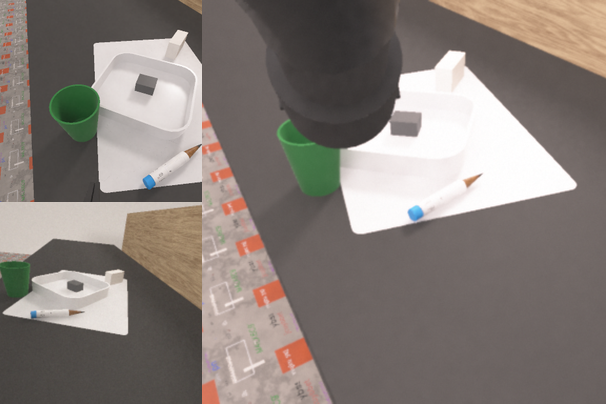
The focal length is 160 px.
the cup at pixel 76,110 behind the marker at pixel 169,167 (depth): 2.7 inches
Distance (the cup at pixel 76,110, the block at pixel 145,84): 6.3 inches
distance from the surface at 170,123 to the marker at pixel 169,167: 3.7 inches
